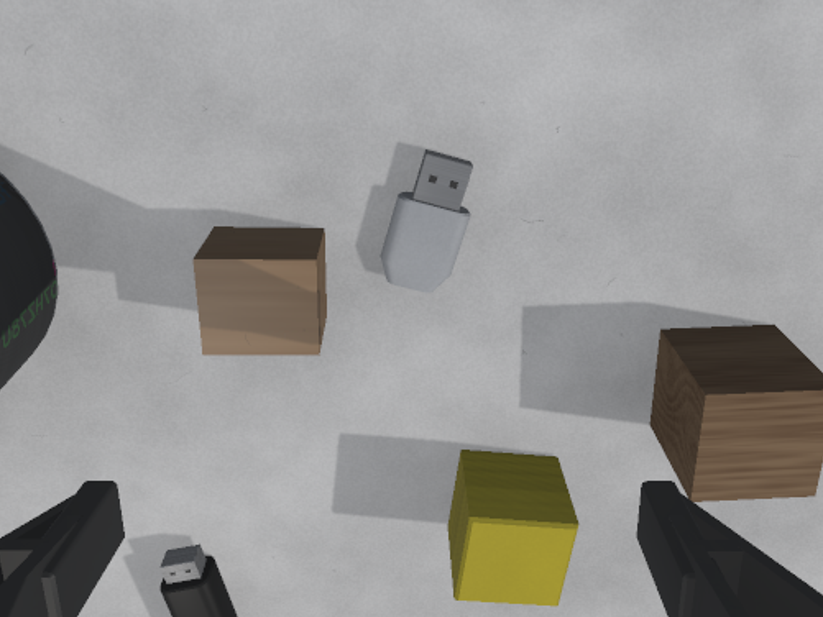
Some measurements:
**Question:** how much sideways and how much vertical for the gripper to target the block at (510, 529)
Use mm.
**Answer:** 30 to the right; 40 down

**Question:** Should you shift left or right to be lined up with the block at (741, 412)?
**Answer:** right

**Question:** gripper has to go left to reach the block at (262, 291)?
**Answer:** Yes

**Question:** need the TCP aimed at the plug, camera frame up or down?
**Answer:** down

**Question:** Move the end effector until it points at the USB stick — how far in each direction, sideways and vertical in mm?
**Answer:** 8 to the right; 37 up

